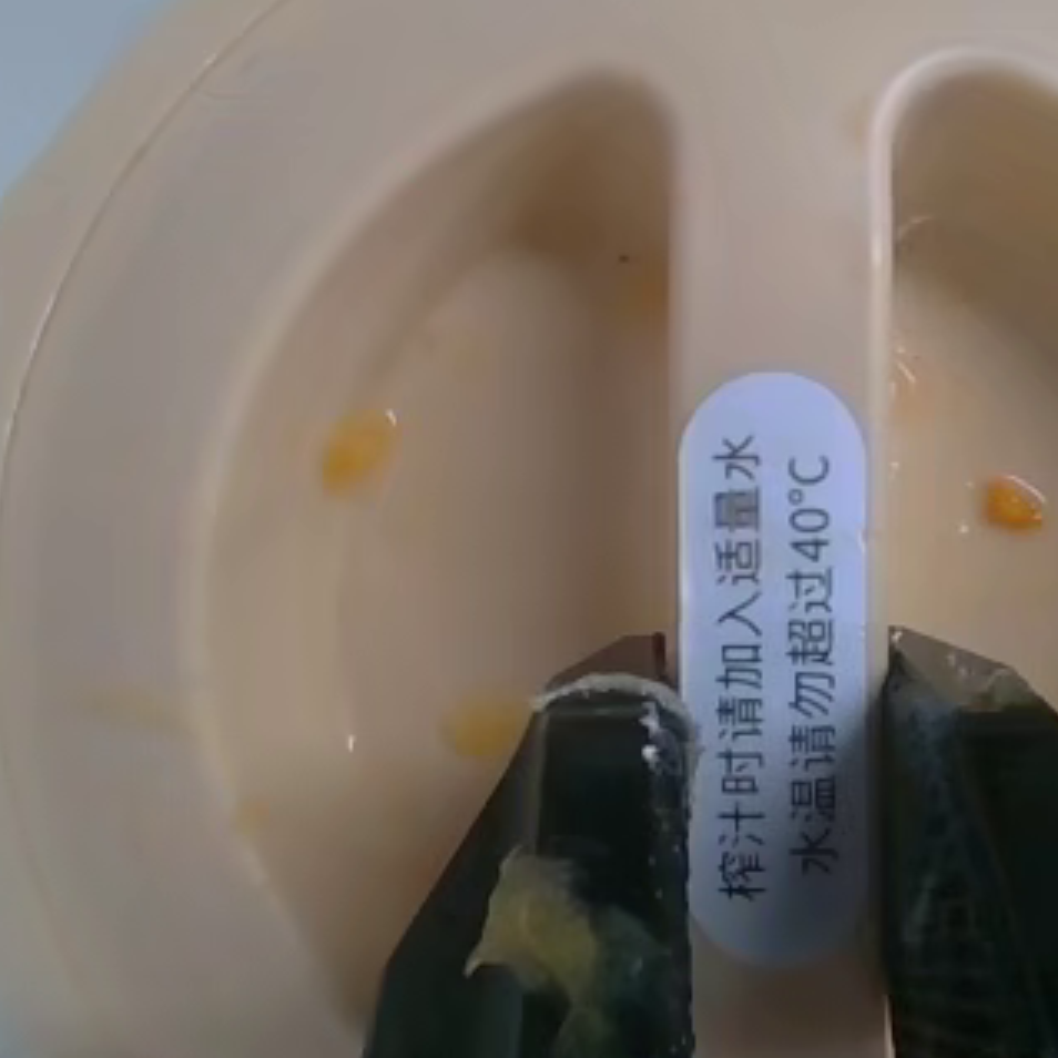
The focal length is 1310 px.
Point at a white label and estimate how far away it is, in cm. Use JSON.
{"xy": [770, 454], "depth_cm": 9.5}
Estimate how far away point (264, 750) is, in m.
0.11
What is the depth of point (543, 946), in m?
0.07
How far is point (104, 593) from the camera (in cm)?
10.3
